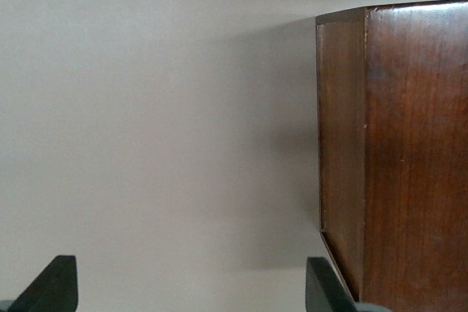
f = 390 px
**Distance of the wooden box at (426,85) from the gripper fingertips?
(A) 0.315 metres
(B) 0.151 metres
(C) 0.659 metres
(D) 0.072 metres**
A

